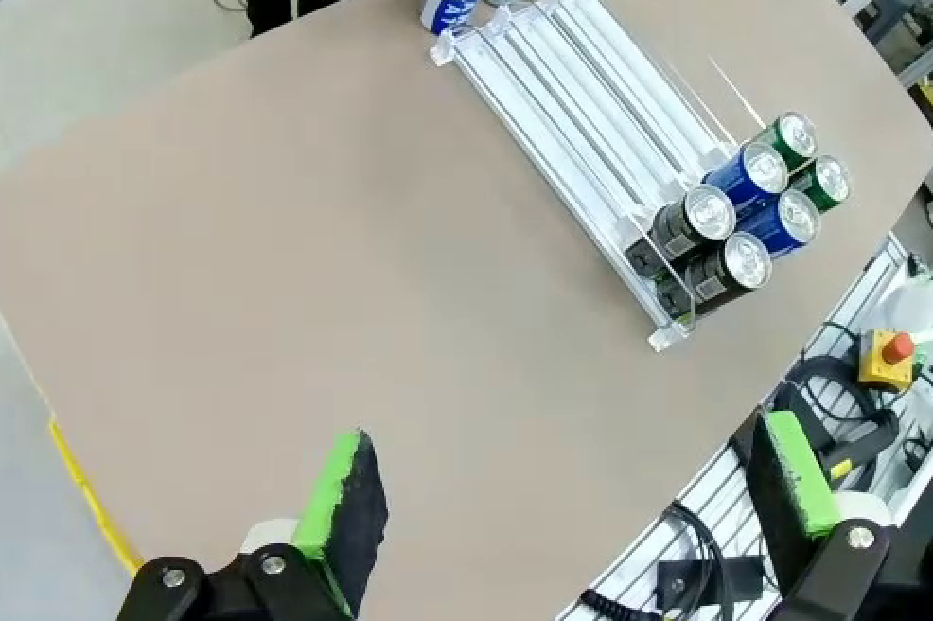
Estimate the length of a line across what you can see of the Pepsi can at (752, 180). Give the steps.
True size ≈ 5.0 cm
Edge pixels: (733, 157), (768, 200)
Size in pixels = sqrt((768 - 733)^2 + (200 - 157)^2) = 55 px
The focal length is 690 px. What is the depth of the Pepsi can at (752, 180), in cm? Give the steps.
Distance from the camera = focal length * true size / size in pixels = 690 * 5.0 / 55 = 62.7 cm
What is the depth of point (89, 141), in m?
0.53
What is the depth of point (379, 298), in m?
0.58
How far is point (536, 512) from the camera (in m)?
0.56
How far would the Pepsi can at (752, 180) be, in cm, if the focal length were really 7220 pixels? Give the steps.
Distance from the camera = focal length * true size / size in pixels = 7220 * 5.0 / 55 = 656.4 cm
